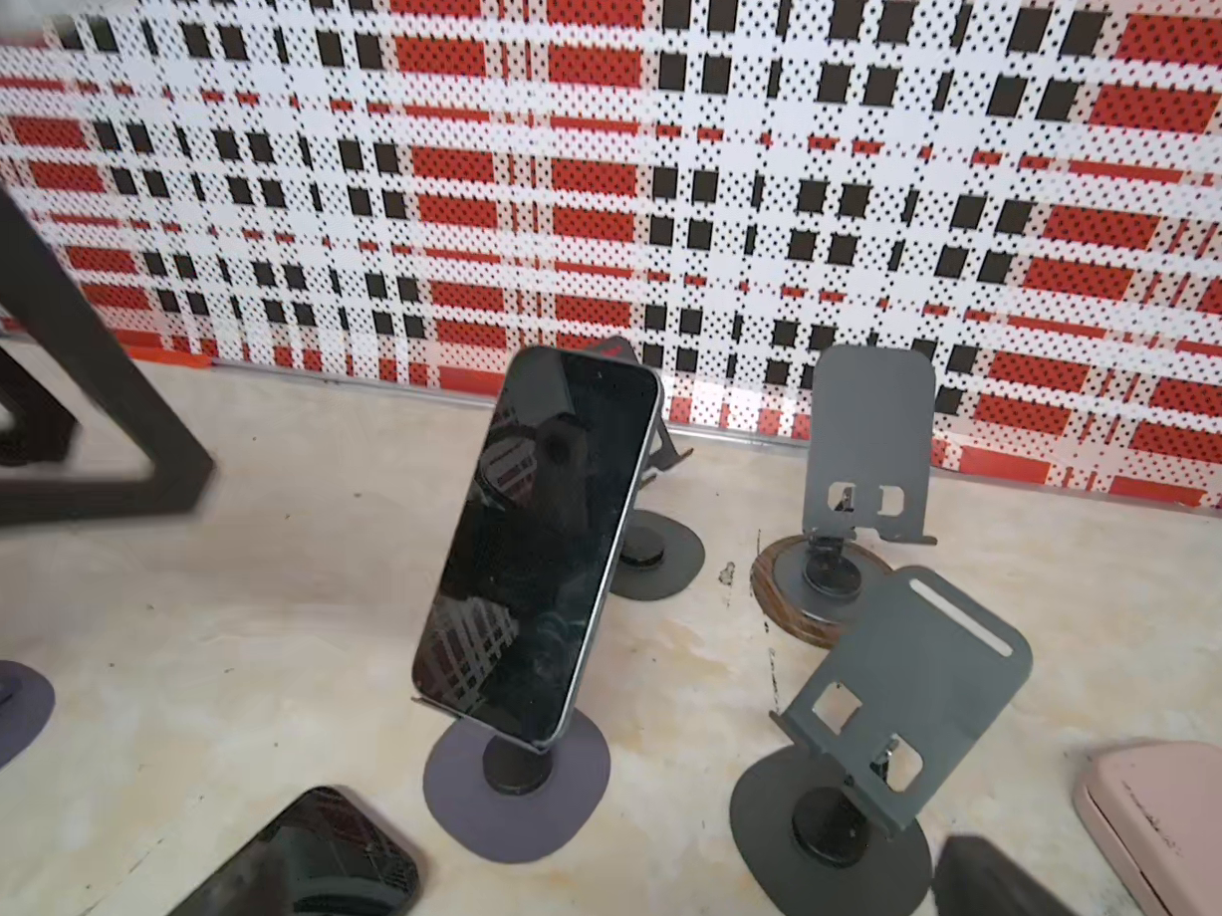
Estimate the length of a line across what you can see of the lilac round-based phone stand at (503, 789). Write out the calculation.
True span ~ 8.4 cm
Edges: (424, 795), (607, 782)
Span in pixels = sqrt((607 - 424)**2 + (795 - 782)**2) = 183 px
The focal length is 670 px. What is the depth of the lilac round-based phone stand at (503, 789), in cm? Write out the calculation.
Distance = focal length * true span / span in pixels = 670 * 8.4 / 183 = 30.8 cm
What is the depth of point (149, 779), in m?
0.307
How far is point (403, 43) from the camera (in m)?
0.488
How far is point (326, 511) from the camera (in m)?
0.461
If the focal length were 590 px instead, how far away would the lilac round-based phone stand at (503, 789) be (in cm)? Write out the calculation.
Distance = focal length * true span / span in pixels = 590 * 8.4 / 183 = 27.1 cm
